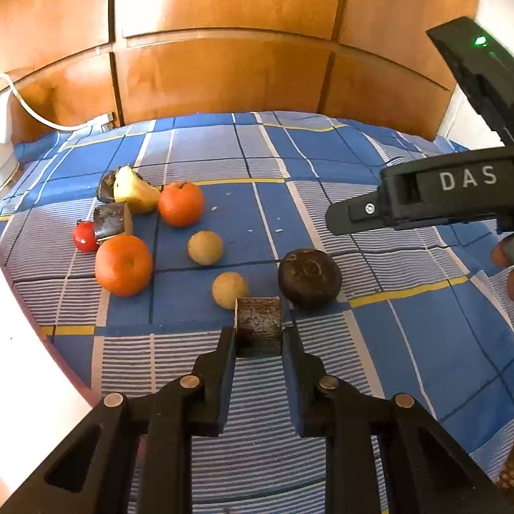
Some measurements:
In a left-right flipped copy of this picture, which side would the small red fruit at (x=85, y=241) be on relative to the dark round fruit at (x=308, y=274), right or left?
Right
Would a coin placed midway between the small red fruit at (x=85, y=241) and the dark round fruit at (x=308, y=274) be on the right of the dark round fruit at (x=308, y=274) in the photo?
No
